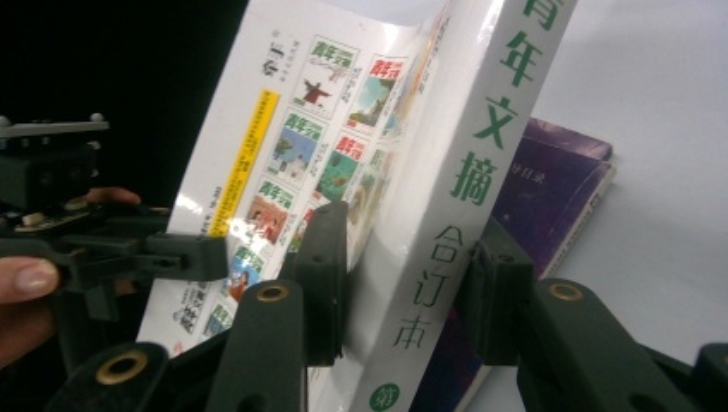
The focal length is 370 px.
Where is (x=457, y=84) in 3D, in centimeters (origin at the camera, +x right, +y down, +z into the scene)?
(1.9, -2.5, 7.6)

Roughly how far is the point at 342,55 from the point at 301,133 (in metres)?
0.04

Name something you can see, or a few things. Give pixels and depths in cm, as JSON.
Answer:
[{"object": "purple book", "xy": [548, 198], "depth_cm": 13.5}]

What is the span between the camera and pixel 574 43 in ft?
0.55

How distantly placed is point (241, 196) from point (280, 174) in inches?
1.03

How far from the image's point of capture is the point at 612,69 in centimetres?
15.3

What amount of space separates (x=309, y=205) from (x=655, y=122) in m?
0.14

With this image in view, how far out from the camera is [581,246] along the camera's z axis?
13.6 centimetres

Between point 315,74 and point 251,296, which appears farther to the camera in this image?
point 315,74

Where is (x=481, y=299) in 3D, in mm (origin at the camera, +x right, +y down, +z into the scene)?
(25, 19, 78)

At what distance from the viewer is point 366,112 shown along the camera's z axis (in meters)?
0.17

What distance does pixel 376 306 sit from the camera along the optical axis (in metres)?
0.08

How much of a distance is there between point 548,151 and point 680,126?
1.69 inches

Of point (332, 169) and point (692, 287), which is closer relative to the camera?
point (692, 287)

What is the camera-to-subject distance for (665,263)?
11.8 cm

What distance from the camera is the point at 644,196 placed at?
129 mm

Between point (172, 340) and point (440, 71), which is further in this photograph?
point (172, 340)

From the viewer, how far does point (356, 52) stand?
175 millimetres
